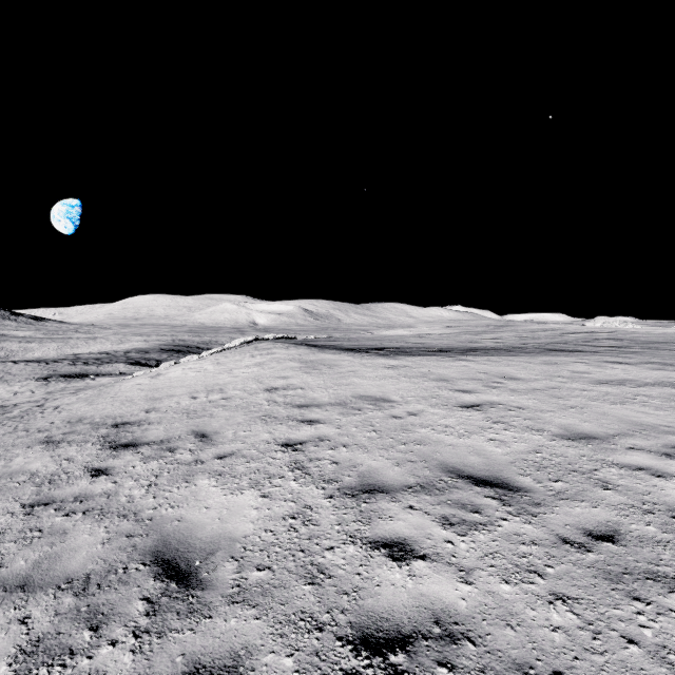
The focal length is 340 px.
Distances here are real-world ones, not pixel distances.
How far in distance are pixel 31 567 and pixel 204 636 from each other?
263 centimetres

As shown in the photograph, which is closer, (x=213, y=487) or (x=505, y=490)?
(x=505, y=490)

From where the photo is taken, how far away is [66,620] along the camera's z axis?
3.15 meters

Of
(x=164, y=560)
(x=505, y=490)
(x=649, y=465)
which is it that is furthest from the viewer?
(x=649, y=465)

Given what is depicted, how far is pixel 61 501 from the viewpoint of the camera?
548cm

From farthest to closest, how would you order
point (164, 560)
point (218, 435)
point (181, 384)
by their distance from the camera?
point (181, 384) > point (218, 435) > point (164, 560)

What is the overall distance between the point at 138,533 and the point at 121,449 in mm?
3585

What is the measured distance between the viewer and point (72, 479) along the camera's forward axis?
627 cm

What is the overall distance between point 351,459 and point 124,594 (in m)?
3.40

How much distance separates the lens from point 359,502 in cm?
460

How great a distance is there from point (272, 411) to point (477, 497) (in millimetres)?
5405

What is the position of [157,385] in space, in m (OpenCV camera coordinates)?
(-7.47, 1.99, 14.02)

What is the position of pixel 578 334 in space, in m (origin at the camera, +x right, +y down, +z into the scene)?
(14.46, -0.16, 20.25)

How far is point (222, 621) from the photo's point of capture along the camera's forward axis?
9.91ft

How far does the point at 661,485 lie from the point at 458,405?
3.72 metres

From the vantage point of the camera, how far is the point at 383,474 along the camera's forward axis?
17.2 ft

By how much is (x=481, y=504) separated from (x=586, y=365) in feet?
29.5

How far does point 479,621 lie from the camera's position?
2842 mm

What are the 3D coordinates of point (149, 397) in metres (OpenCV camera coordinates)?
(-6.71, 2.12, 12.03)

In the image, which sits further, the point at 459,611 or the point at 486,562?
the point at 486,562

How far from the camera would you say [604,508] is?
4.19m

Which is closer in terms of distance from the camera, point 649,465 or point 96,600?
point 96,600

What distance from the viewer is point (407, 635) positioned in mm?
2764
